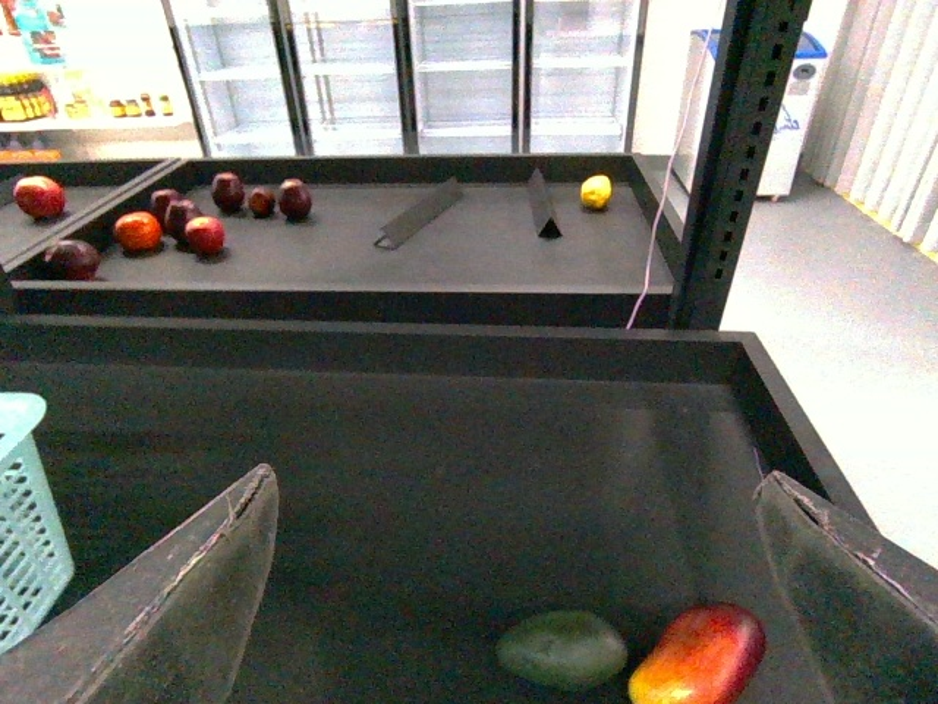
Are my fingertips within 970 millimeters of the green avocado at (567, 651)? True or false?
True.

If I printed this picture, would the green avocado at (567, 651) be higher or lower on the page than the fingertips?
Lower.

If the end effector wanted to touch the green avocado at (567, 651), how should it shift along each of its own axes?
67 millimeters right / 346 millimeters down / 196 millimeters forward.

